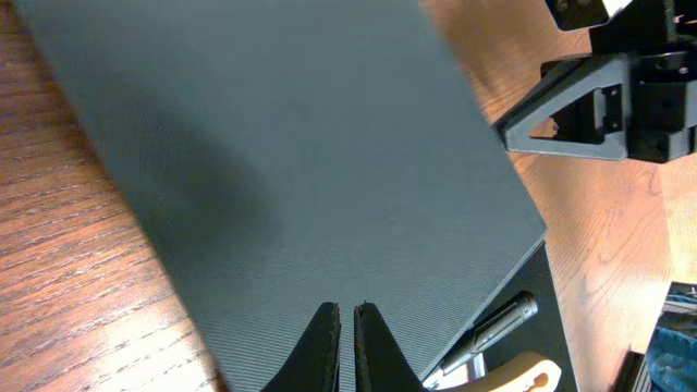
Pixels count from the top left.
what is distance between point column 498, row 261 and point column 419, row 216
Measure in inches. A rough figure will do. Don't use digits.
Two inches.

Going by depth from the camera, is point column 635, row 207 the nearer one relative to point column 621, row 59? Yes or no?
No.

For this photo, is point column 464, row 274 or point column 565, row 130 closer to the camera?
Point column 464, row 274.

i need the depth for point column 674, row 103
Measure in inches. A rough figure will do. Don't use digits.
Eight inches.

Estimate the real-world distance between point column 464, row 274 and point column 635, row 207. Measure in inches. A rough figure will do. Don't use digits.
Twenty-five inches.

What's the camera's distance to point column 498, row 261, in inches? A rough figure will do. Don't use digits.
Eight inches.

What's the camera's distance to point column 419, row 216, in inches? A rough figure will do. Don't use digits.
Seven inches.

